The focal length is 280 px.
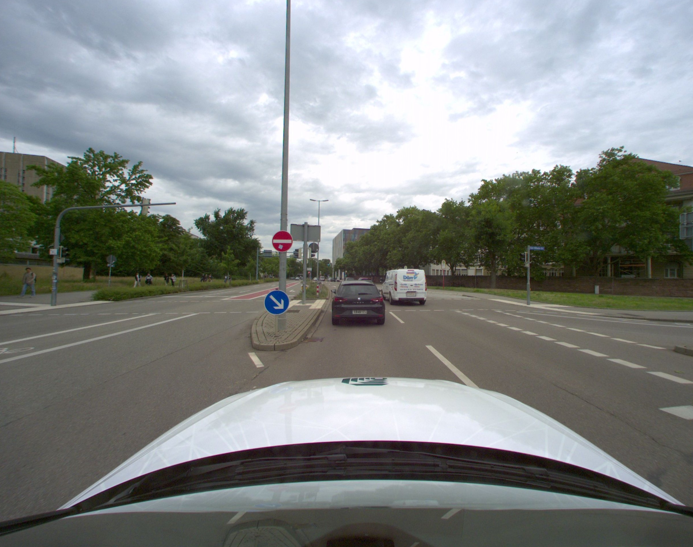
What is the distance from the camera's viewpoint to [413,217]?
200 ft

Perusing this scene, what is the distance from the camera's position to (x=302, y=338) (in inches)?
279

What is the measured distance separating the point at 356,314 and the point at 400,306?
723 cm

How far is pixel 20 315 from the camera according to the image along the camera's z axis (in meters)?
13.5

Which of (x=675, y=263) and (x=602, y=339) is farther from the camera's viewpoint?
(x=675, y=263)

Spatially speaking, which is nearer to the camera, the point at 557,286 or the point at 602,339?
the point at 602,339

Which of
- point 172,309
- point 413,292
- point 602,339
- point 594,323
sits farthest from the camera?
point 172,309

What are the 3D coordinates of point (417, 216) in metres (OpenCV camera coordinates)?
(17.56, -13.86, 67.22)

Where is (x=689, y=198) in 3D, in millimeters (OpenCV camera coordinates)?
(50684, -10888, 38274)

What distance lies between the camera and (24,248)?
57.5 ft

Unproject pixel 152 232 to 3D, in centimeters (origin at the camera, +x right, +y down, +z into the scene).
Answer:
(-2146, -450, 3216)

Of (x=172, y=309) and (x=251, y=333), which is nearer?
(x=251, y=333)

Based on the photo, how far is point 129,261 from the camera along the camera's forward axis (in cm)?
2981

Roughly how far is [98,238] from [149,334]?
27068mm

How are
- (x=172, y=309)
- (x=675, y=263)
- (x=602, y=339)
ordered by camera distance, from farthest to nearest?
(x=675, y=263)
(x=172, y=309)
(x=602, y=339)

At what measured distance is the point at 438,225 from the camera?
52.6 meters

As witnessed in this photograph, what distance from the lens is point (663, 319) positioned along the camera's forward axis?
458 inches

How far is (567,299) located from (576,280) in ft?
83.7

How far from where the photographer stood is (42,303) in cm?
1742

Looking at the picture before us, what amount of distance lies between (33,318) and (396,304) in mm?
16453

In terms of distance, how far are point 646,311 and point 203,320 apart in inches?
845

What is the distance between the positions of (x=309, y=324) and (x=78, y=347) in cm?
559

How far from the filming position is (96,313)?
1414cm
